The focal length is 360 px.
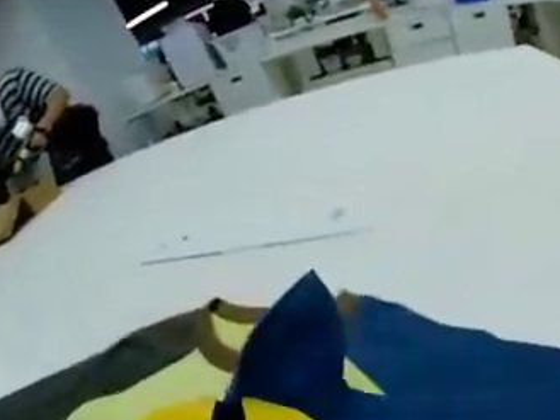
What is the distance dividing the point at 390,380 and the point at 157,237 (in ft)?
1.27

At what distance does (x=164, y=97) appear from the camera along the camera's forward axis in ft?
8.01

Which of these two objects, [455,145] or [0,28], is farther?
[0,28]

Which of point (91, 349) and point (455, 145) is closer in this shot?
point (91, 349)

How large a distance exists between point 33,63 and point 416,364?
3.24 m

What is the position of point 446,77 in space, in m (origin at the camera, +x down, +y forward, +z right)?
(-0.258, 0.623, 0.334)

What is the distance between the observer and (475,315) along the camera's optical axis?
210 millimetres

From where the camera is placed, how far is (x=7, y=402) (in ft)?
0.89

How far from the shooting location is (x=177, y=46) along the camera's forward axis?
87.37 inches

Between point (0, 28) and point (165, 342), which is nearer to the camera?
point (165, 342)

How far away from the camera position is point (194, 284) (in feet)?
1.18

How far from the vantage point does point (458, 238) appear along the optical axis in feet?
0.90

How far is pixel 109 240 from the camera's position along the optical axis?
1.806 ft

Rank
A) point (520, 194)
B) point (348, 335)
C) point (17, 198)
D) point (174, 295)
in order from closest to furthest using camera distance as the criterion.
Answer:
point (348, 335) < point (520, 194) < point (174, 295) < point (17, 198)

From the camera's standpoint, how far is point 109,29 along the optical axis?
9.396 feet

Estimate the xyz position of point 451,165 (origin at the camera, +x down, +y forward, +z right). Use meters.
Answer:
(-0.050, 0.367, 0.191)

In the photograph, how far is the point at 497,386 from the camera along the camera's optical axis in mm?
162

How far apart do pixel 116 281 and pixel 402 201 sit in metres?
0.35

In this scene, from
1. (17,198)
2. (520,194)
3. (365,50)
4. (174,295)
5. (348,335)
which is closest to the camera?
(348,335)

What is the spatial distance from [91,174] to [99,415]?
1.11m

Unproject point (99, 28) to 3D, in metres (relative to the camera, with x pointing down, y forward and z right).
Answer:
(-1.734, 2.745, -1.586)

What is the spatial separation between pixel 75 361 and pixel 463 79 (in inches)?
29.18

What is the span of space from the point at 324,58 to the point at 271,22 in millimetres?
1200
